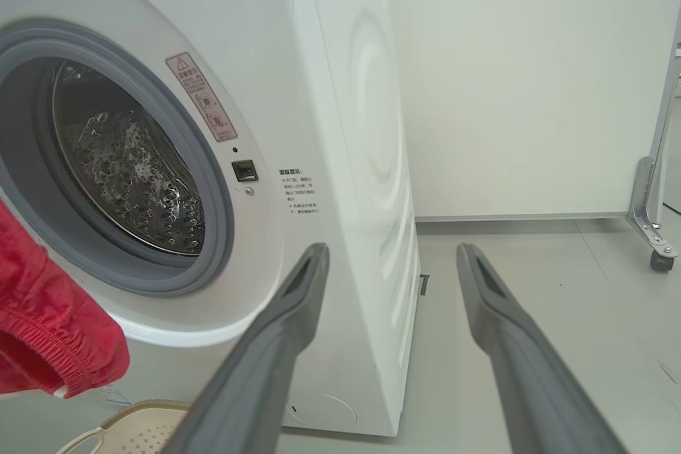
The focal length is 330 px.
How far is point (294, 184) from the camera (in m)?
0.286
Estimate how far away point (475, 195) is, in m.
0.897
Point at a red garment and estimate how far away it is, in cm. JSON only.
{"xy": [37, 338], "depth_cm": 21.6}
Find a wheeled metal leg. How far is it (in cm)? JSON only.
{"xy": [663, 254], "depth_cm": 71.2}
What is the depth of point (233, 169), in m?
0.310
